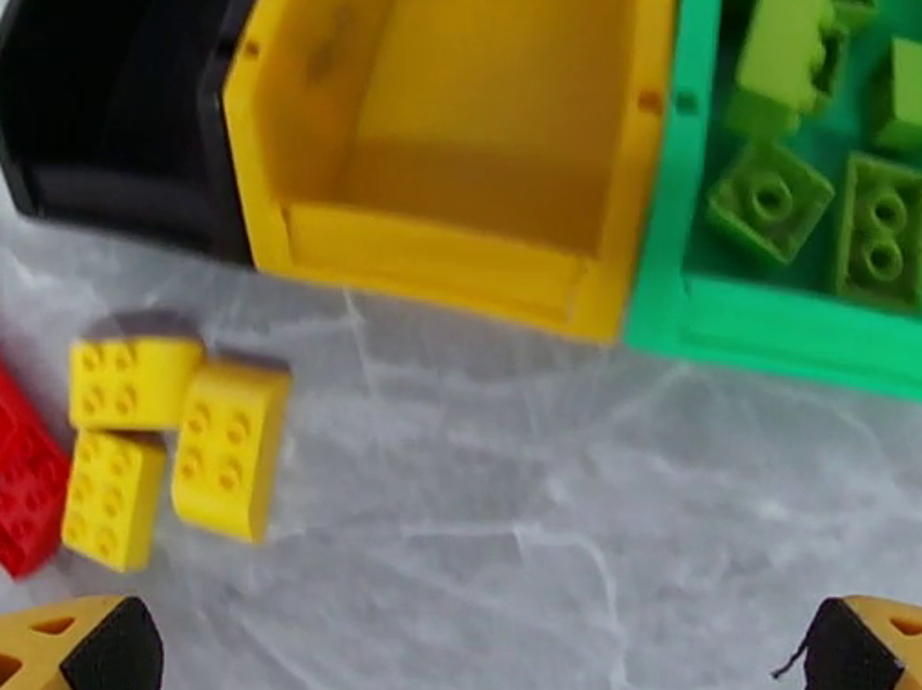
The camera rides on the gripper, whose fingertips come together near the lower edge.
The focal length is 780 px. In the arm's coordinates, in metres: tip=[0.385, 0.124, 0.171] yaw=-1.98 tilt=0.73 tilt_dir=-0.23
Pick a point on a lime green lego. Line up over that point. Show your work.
Lime green lego: at (767, 203)
Going straight down, the gripper lands at: (562, 531)
Offset right in the image ≈ 0.071 m
Offset up in the image ≈ 0.102 m
Image right, in the arm's axes = (cos(yaw), sin(yaw)) = (cos(-1.98), sin(-1.98)) = (-0.398, -0.917)
Image up, in the arm's axes = (-sin(yaw), cos(yaw)) = (0.917, -0.398)
Move = offset right × image right + offset up × image up = 0.071 × (-0.398, -0.917) + 0.102 × (0.917, -0.398) = (0.065, -0.106) m
Goal = tip + move = (0.385, 0.124) + (0.065, -0.106) = (0.450, 0.018) m
Distance to move = √(0.065² + (-0.106)²) = 0.124 m
Lined up already (within 0.02 m)? 0.124 ≥ 0.02, so no
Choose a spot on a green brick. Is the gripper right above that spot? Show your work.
Green brick: at (904, 90)
Going straight down, the gripper lands at: (562, 531)
Offset right in the image ≈ 0.124 m
Offset up in the image ≈ 0.136 m
Image right, in the arm's axes = (cos(yaw), sin(yaw)) = (cos(-1.98), sin(-1.98)) = (-0.398, -0.917)
Image up, in the arm's axes = (-sin(yaw), cos(yaw)) = (0.917, -0.398)
Move = offset right × image right + offset up × image up = 0.124 × (-0.398, -0.917) + 0.136 × (0.917, -0.398) = (0.075, -0.168) m
Goal = tip + move = (0.385, 0.124) + (0.075, -0.168) = (0.460, -0.044) m
Distance to move = √(0.075² + (-0.168)²) = 0.184 m
Lined up (within 0.02 m)? 0.184 ≥ 0.02, so no
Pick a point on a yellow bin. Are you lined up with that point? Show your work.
Yellow bin: at (448, 79)
Going straight down, the gripper lands at: (562, 531)
Offset right in the image ≈ -0.036 m
Offset up in the image ≈ 0.162 m
Image right, in the arm's axes = (cos(yaw), sin(yaw)) = (cos(-1.98), sin(-1.98)) = (-0.398, -0.917)
Image up, in the arm's axes = (-sin(yaw), cos(yaw)) = (0.917, -0.398)
Move = offset right × image right + offset up × image up = -0.036 × (-0.398, -0.917) + 0.162 × (0.917, -0.398) = (0.163, -0.031) m
Goal = tip + move = (0.385, 0.124) + (0.163, -0.031) = (0.548, 0.093) m
Distance to move = √(0.163² + (-0.031)²) = 0.166 m
Lined up (within 0.02 m)? 0.166 ≥ 0.02, so no
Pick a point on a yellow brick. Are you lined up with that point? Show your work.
Yellow brick: at (225, 464)
Going straight down, the gripper lands at: (562, 531)
Offset right in the image ≈ -0.111 m
Offset up in the image ≈ 0.022 m
Image right, in the arm's axes = (cos(yaw), sin(yaw)) = (cos(-1.98), sin(-1.98)) = (-0.398, -0.917)
Image up, in the arm's axes = (-sin(yaw), cos(yaw)) = (0.917, -0.398)
Move = offset right × image right + offset up × image up = -0.111 × (-0.398, -0.917) + 0.022 × (0.917, -0.398) = (0.064, 0.093) m
Goal = tip + move = (0.385, 0.124) + (0.064, 0.093) = (0.449, 0.217) m
Distance to move = √(0.064² + 0.093²) = 0.113 m
Lined up (within 0.02 m)? 0.113 ≥ 0.02, so no
